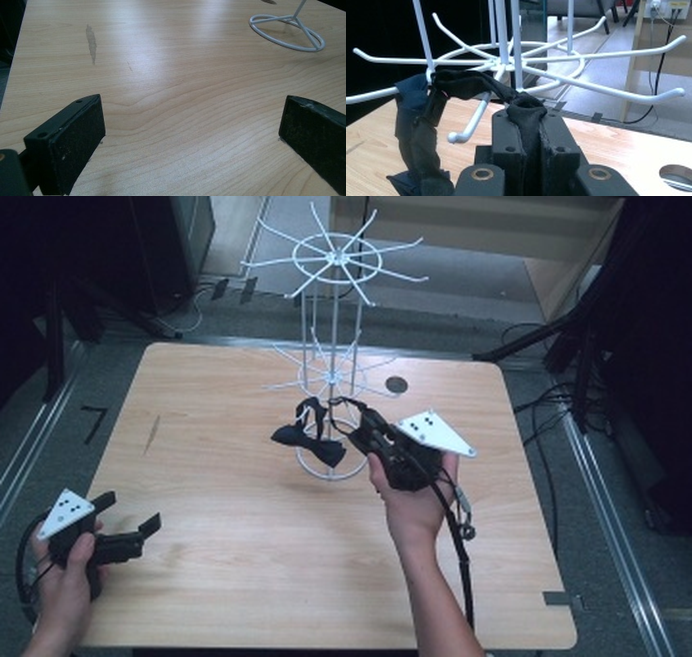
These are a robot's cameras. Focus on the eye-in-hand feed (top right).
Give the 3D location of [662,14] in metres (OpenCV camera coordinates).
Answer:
(0.622, -0.362, 1.254)

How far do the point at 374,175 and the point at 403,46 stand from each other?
3.700 feet

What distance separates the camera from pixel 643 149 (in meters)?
0.407

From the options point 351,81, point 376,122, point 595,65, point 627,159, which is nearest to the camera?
point 627,159

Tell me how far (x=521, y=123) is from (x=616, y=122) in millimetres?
1605

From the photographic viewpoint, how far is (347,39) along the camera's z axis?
1104 millimetres

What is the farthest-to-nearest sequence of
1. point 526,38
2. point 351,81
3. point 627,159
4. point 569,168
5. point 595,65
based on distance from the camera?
1. point 595,65
2. point 526,38
3. point 351,81
4. point 627,159
5. point 569,168

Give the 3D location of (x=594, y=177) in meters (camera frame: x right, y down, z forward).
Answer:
(0.019, 0.021, 0.070)

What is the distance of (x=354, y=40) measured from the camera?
112.8cm

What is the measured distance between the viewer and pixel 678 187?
341 millimetres

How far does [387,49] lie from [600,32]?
8.234 feet

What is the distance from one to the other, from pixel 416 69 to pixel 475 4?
0.479 meters

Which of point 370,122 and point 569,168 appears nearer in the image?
point 569,168

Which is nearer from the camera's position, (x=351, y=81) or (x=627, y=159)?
(x=627, y=159)

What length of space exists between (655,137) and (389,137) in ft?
1.427

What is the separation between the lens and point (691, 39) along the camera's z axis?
1.269 meters

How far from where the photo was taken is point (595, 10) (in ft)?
10.135

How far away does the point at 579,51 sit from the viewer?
263.8cm

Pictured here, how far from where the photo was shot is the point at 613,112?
5.576ft

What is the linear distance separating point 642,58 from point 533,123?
144.2 centimetres

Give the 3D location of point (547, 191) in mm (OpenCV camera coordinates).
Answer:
(8, 27, 78)

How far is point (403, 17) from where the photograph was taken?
1.351 meters
